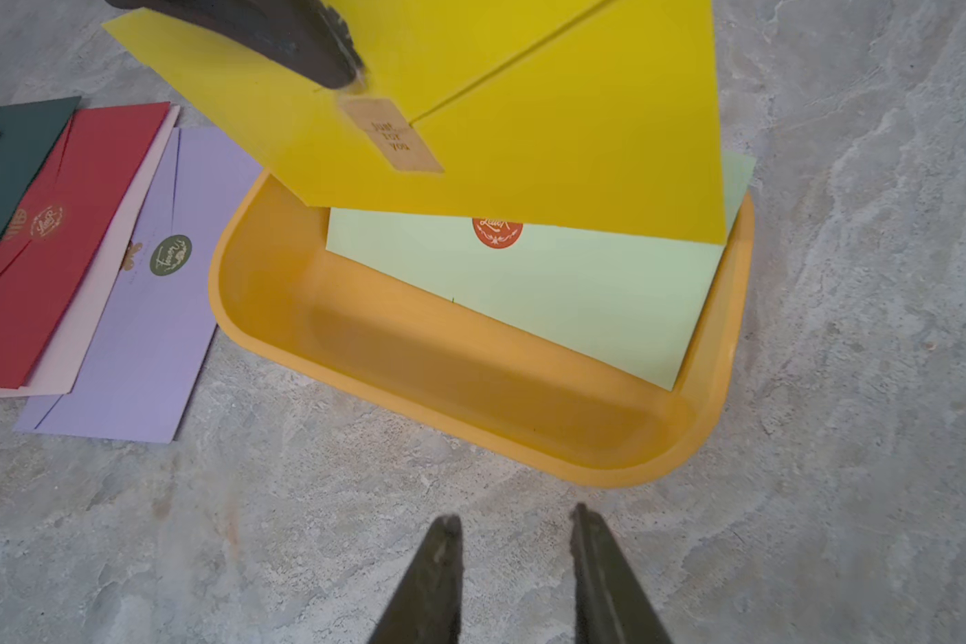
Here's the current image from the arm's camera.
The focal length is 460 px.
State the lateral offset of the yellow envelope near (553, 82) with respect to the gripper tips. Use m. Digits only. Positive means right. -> 0.01
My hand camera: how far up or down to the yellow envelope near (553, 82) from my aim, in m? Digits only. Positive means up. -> 0.07
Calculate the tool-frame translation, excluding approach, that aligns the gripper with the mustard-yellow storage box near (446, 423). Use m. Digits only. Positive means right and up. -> -0.03, -0.05
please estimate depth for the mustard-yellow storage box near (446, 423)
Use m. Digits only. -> 0.19
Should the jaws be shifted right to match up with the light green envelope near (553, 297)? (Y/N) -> Y.
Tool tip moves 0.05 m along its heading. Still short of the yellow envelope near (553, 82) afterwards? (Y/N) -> Y.
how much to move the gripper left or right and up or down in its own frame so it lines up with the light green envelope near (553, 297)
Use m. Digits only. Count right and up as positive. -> 0.02, -0.04
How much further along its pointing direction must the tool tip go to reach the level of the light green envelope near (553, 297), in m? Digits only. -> 0.15
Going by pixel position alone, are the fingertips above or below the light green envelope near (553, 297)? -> Below.
